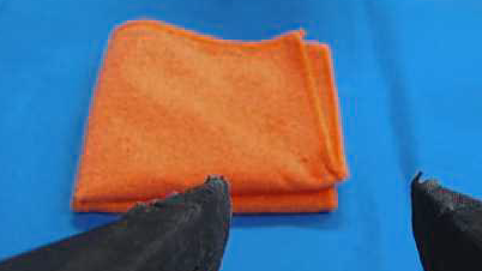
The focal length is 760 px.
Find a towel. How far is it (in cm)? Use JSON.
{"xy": [209, 118], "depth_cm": 45.0}
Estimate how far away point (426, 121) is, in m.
0.49
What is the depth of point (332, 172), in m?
0.42
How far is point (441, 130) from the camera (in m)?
0.49
